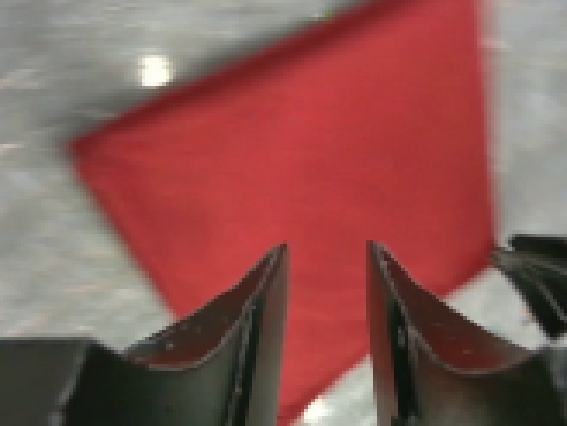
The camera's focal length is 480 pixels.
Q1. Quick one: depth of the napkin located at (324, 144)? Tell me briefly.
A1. 271 mm, roughly.

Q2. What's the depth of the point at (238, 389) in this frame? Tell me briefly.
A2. Close to 73 mm.

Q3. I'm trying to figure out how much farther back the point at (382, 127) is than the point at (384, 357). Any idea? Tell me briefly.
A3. 193 mm farther.

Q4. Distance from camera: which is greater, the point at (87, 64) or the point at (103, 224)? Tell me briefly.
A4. The point at (103, 224), it's more distant.

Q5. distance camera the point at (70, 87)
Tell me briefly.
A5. 197 mm, roughly.

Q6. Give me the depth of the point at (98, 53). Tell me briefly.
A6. Roughly 197 mm from the viewpoint.

